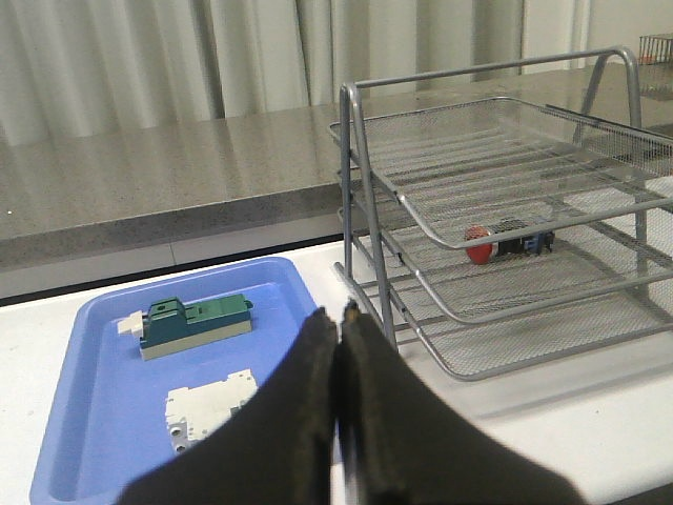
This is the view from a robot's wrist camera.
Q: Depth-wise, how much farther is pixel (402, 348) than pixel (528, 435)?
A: 117 mm
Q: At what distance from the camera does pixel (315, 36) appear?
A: 1244 mm
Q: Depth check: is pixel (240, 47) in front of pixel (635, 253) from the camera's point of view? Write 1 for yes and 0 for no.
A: 0
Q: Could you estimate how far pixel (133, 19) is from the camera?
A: 1144 mm
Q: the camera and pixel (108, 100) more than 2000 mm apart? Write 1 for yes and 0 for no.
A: 0
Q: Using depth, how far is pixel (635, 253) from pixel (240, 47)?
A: 1000 mm
